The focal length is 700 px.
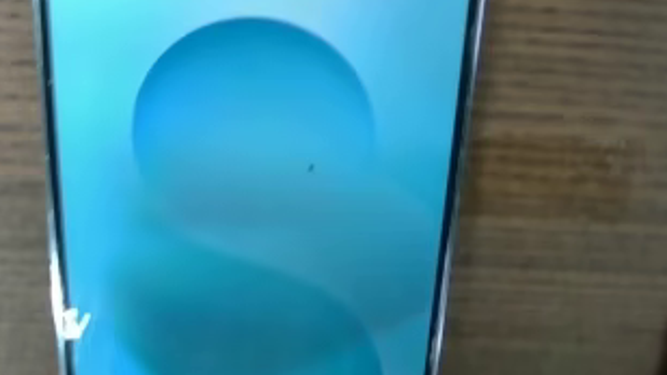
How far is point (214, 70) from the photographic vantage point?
112 mm

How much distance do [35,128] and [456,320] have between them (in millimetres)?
87

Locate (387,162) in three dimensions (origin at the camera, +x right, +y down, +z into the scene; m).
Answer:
(0.009, -0.004, 0.119)

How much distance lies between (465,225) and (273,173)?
39mm

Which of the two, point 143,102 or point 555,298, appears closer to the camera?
point 143,102

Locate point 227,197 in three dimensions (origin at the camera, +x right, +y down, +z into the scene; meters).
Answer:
(-0.018, 0.002, 0.120)

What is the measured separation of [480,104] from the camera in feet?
0.41

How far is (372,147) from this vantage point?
0.12 m

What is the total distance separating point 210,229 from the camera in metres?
0.12

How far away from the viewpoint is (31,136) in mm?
122

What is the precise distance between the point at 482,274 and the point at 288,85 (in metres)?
0.06

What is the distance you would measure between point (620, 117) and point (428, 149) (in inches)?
1.47

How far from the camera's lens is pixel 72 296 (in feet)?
0.42

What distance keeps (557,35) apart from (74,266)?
0.310 ft

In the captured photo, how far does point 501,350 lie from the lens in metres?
0.14

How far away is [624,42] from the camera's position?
0.12 metres

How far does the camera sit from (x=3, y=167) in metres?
0.12

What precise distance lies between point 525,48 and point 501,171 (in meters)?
0.02

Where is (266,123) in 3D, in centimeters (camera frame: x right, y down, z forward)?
(-1.1, -1.1, 11.6)

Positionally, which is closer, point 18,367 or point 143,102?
point 143,102

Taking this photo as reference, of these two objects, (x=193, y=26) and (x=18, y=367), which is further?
(x=18, y=367)
